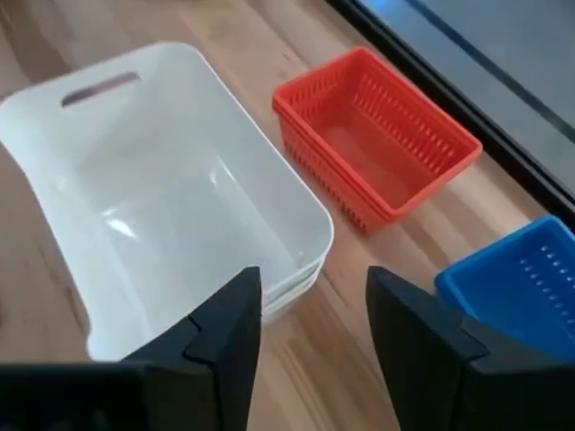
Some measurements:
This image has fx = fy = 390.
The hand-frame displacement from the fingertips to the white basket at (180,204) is 10.3 cm to the left, 5.9 cm down and 24.3 cm forward.
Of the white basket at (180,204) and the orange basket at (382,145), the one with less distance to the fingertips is the white basket.
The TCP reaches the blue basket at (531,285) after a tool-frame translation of 20.4 cm to the right, 11.5 cm down and 19.4 cm forward.
